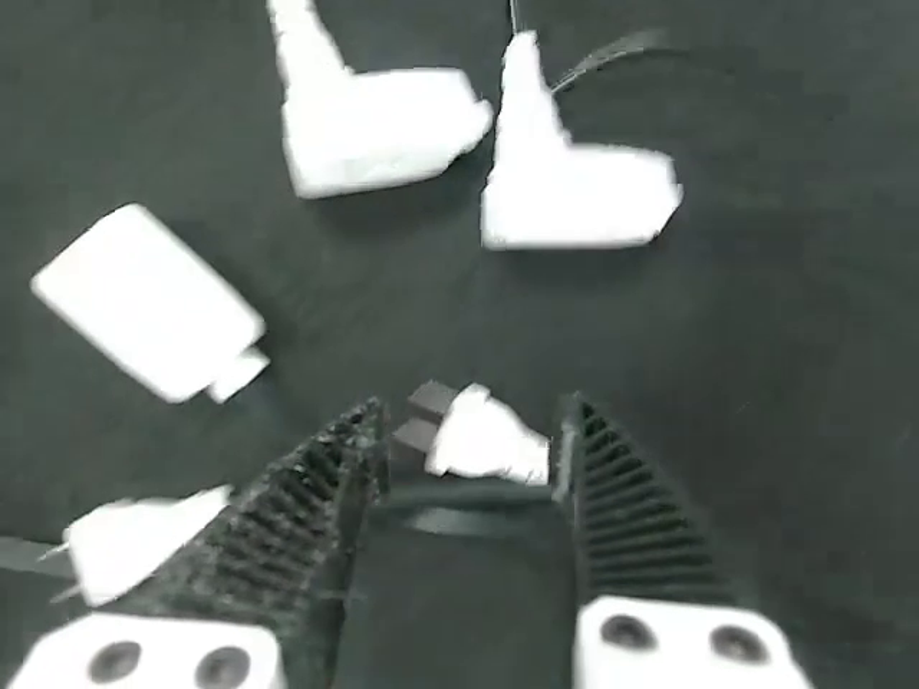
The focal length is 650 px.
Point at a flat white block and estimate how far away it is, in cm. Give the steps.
Location: (150, 302)
Opposite edges: (76, 239), (243, 386)
Size in pixels = √((243 - 76)² + (386 - 239)²) = 222 px
True size ≈ 5.9 cm
Distance from the camera = focal length · true size / size in pixels = 650 · 5.9 / 222 = 17.3 cm
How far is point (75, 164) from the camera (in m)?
0.19
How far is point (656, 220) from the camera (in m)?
0.21
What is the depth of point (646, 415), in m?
0.22
